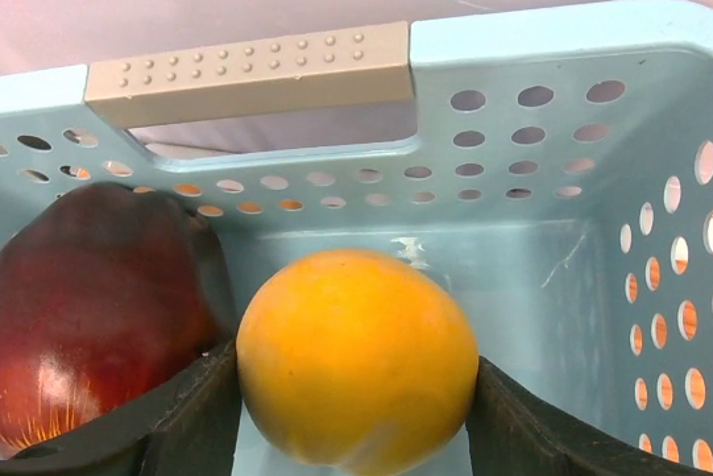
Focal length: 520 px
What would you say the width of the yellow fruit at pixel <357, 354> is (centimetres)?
Maybe 5.8 cm.
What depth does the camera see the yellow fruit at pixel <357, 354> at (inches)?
4.3 in from the camera.
